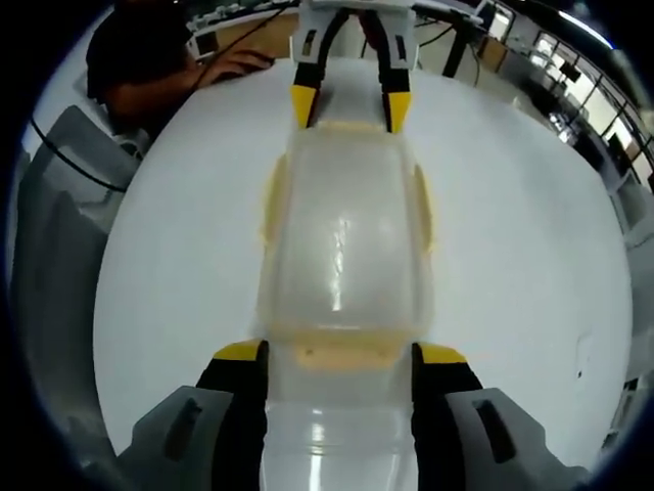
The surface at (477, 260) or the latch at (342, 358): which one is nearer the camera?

latch at (342, 358)

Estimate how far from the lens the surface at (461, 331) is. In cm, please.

12.6

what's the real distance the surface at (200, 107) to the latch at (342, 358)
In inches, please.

13.5

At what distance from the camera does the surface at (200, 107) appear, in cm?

21.2

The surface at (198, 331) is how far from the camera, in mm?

121

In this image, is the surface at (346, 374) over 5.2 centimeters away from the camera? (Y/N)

Y

